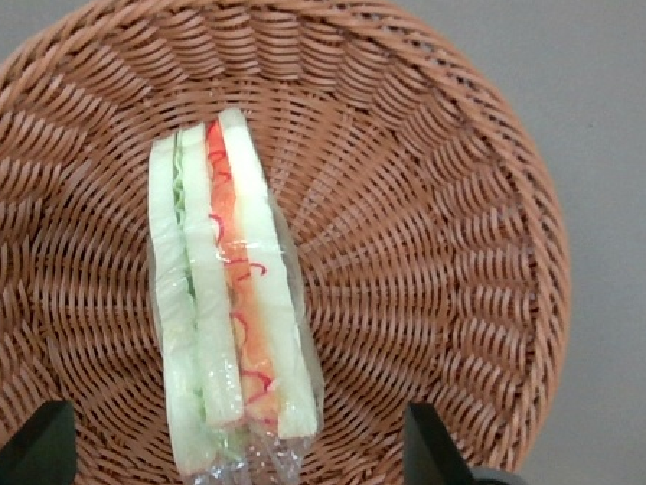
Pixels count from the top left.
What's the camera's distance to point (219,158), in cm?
Around 22 centimeters.
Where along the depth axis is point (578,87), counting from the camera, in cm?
Maybe 30 centimeters.
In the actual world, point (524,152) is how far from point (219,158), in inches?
5 inches
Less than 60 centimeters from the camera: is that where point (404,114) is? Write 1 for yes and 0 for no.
1
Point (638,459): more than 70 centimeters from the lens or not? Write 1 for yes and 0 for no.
0
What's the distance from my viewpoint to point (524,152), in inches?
Estimated at 10 inches.
